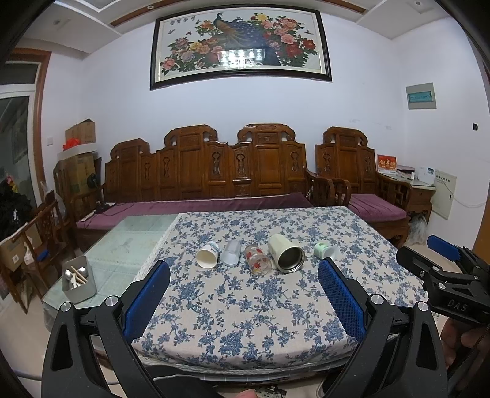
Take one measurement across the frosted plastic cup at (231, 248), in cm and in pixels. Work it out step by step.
Real size ≈ 9.0 cm
Edge pixels: (227, 265), (234, 239)
Size in pixels = √((234 − 227)² + (265 − 239)²) = 27 px
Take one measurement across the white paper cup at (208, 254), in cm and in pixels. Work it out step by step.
Real size ≈ 7.0 cm
Edge pixels: (197, 252), (218, 257)
Size in pixels = √((218 − 197)² + (257 − 252)²) = 22 px
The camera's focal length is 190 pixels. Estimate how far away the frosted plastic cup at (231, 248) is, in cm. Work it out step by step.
Depth = focal length × real size / size in pixels = 190 × 9.0 / 27 = 63.3 cm
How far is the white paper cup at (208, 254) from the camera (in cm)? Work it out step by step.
Depth = focal length × real size / size in pixels = 190 × 7.0 / 22 = 60.5 cm
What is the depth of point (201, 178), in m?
1.678
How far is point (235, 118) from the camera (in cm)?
159.8
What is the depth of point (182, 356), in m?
0.297
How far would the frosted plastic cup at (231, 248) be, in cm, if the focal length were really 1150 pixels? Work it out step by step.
Depth = focal length × real size / size in pixels = 1150 × 9.0 / 27 = 383.3 cm
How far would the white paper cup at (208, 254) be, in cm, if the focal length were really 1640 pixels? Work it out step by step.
Depth = focal length × real size / size in pixels = 1640 × 7.0 / 22 = 521.8 cm
